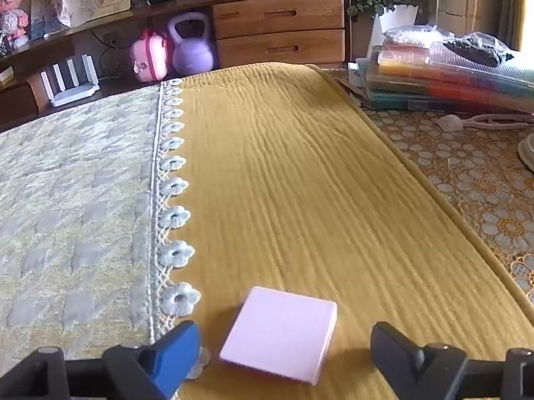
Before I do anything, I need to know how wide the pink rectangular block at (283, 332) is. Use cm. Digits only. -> 4.1
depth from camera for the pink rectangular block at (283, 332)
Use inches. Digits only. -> 6.2
